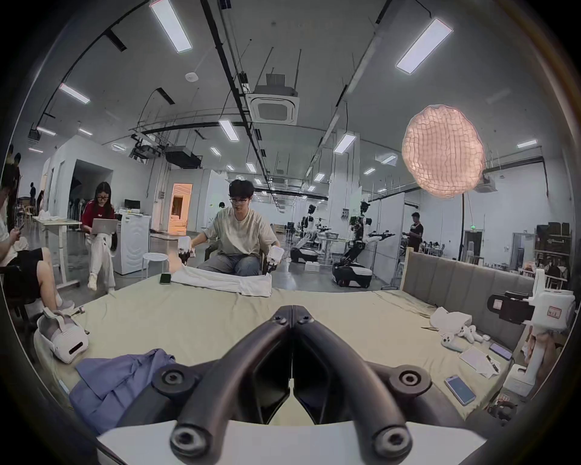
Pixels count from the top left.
<question>Taking 7.3 m as the threshold, is the spot at pixel column 414, row 243 beyond it from the camera?</question>
<answer>no</answer>
<question>depth from camera for the spot at pixel column 177, row 149
Use a full sentence.</question>
<answer>The spot at pixel column 177, row 149 sits 5.13 m from the camera.</answer>
<question>Can you tell how much farther the camera is from the spot at pixel column 160, row 223 than from the spot at pixel column 397, row 120? Use a full sentence.</question>
<answer>Along the optical axis, the spot at pixel column 160, row 223 lies beyond the spot at pixel column 397, row 120 by 1.77 m.</answer>
